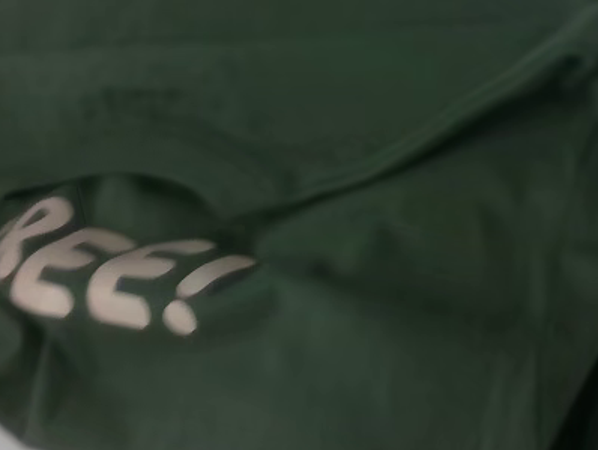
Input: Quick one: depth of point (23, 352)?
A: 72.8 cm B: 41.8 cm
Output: B
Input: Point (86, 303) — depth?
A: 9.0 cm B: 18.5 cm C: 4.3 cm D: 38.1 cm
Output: D
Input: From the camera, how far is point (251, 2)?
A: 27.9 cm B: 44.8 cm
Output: B
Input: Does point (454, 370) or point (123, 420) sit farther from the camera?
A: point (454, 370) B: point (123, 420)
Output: B
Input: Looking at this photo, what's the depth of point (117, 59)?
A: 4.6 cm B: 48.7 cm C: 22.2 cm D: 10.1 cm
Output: B
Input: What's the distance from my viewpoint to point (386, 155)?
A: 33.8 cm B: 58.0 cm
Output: A
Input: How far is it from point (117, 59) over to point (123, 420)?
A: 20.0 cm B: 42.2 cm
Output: A
